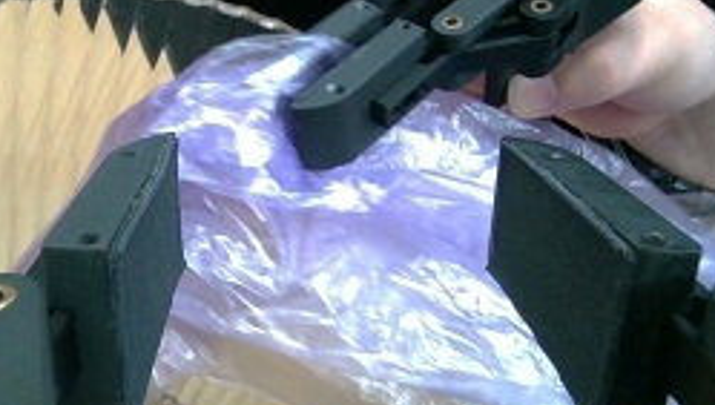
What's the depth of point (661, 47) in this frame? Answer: Estimated at 8.9 inches.
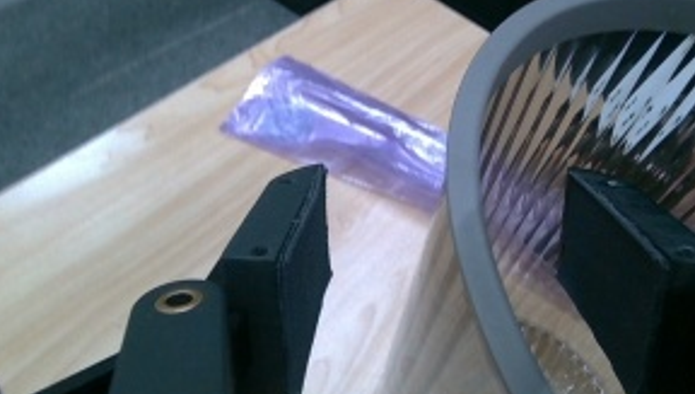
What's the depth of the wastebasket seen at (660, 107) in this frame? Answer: Estimated at 7.9 inches.
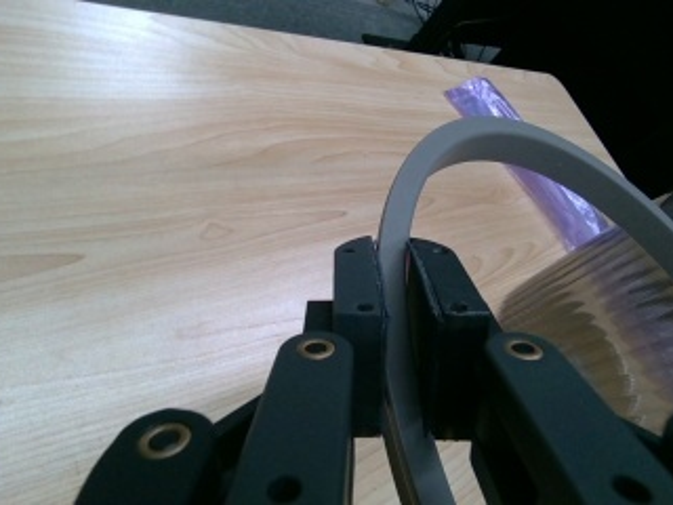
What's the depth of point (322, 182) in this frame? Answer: Estimated at 13.7 inches.
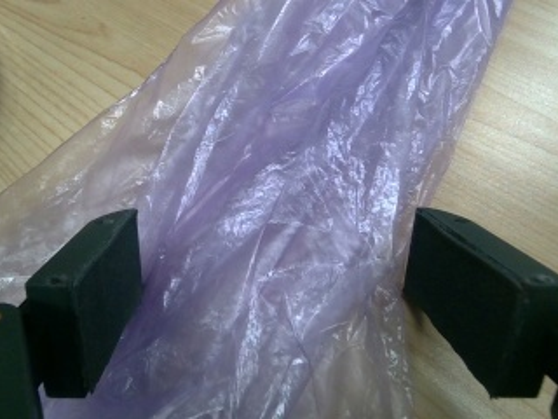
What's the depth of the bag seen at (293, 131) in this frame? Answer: Estimated at 5.2 inches.
